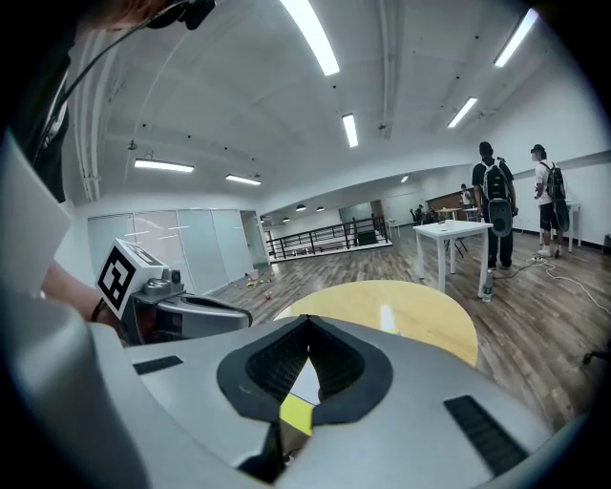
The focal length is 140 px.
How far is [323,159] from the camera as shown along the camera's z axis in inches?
169.96

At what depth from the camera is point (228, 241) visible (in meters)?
4.269

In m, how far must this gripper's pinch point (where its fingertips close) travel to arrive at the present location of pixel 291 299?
2.261

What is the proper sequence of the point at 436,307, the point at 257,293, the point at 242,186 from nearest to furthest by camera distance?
the point at 436,307, the point at 257,293, the point at 242,186

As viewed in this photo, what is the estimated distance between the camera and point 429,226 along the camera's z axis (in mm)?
1498

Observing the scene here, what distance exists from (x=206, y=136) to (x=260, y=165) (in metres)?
2.118

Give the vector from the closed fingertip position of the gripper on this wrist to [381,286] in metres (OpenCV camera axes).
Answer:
(0.309, 0.107, 0.448)

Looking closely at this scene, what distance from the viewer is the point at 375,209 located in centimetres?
552.4

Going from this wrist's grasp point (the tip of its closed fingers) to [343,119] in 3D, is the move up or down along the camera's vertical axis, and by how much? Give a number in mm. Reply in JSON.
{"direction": "up", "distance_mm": 2282}

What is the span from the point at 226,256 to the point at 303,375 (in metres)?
4.656

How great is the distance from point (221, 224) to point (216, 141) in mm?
2388

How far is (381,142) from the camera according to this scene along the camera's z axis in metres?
3.624

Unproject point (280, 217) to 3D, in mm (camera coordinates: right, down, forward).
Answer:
(-1276, -1355, 6272)

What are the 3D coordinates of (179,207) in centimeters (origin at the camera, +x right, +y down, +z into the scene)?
(-336.3, -103.7, 292.5)

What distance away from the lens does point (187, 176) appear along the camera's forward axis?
121.30 inches

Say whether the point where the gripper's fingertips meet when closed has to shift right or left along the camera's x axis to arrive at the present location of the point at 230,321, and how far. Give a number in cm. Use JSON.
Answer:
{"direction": "left", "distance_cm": 8.1}

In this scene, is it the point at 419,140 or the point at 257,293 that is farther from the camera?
the point at 419,140

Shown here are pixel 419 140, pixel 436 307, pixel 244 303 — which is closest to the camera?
pixel 436 307

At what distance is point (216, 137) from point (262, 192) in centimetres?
282.0

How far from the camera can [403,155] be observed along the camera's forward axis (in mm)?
3490

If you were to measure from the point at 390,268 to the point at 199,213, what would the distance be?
4.912 metres

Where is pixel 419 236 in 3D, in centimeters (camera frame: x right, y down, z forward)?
(147.5, -15.2, 164.9)

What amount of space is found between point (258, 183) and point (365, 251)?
388.3 centimetres

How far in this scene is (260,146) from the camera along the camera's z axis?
342.8 cm

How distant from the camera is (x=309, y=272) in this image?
11.232 feet

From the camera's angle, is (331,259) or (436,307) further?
(331,259)

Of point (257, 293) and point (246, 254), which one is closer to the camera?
point (257, 293)
